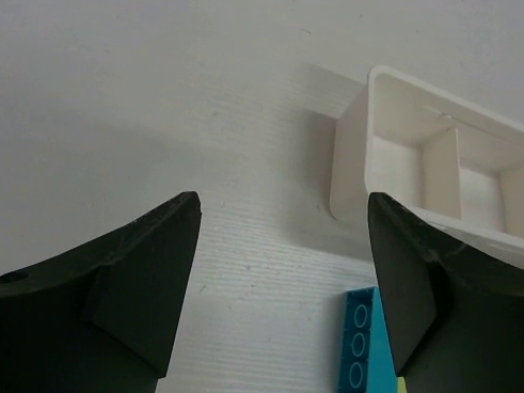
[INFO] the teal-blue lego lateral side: Right
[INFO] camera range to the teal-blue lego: 220 millimeters
